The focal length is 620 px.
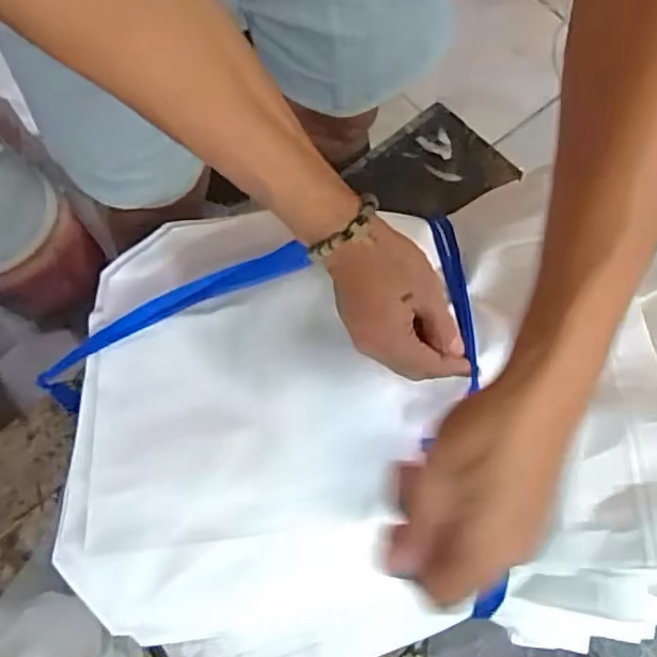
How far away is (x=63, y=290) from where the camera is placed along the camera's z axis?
119.6 centimetres

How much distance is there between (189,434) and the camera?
47.8cm

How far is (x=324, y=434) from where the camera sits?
1.540ft

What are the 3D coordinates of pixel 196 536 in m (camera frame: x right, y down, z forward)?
(-0.090, 0.147, 0.454)

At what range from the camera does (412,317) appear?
426 millimetres

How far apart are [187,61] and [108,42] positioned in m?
0.041

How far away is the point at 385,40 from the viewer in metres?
0.622

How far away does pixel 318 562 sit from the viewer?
0.459 meters

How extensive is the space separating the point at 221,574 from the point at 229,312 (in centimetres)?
19.2

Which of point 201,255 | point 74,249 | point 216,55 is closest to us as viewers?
point 216,55

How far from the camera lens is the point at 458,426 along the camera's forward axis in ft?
0.916

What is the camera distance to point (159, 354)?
1.645 ft

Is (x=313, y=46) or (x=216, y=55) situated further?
(x=313, y=46)

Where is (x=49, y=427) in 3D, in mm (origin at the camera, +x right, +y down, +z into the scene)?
(-293, 107, 710)

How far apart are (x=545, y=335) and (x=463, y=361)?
0.635 ft

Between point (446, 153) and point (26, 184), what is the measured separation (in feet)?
2.052

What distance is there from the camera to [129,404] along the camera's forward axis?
0.497 metres

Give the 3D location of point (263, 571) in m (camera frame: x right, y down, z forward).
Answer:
(-0.043, 0.175, 0.461)

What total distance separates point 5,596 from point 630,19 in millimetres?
704

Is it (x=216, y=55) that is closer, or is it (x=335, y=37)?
(x=216, y=55)

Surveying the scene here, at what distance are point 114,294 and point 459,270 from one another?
0.291m

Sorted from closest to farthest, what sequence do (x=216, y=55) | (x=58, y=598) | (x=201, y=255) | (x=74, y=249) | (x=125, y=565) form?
(x=216, y=55), (x=125, y=565), (x=201, y=255), (x=58, y=598), (x=74, y=249)

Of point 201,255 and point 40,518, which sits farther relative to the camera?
point 40,518
